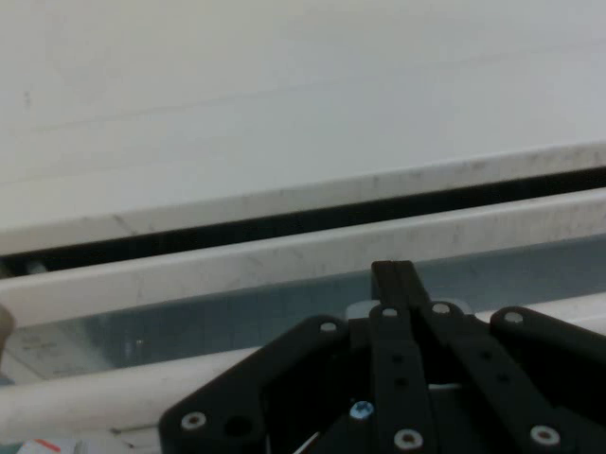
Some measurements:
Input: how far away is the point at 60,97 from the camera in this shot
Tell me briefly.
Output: About 229 mm.
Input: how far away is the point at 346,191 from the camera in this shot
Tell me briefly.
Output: About 197 mm.
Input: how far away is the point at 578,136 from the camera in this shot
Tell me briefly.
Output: About 199 mm.
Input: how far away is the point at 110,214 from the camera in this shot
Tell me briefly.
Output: About 190 mm.
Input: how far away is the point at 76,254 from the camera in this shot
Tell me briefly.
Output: About 197 mm.
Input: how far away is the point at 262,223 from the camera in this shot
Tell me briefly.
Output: About 200 mm.
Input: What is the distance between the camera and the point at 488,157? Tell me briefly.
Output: Roughly 197 mm.
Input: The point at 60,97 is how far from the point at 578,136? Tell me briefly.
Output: Close to 194 mm.
